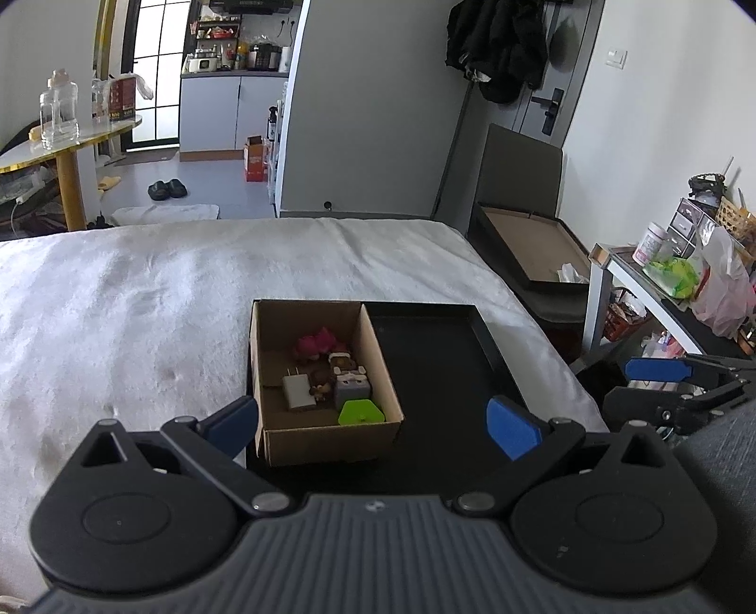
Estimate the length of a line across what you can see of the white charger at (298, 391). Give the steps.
True span ≈ 4.6 cm
Edges: (292, 374), (304, 408)
Apparent span = √((304 − 292)² + (408 − 374)²) = 36 px
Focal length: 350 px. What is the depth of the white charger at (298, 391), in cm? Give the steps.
Depth = focal length × true span ÷ apparent span = 350 × 4.6 ÷ 36 = 44.7 cm
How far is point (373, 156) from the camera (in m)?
1.695
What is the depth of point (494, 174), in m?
0.993
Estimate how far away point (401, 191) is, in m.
1.881
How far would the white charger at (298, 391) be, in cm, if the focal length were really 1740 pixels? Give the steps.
Depth = focal length × true span ÷ apparent span = 1740 × 4.6 ÷ 36 = 222.3 cm
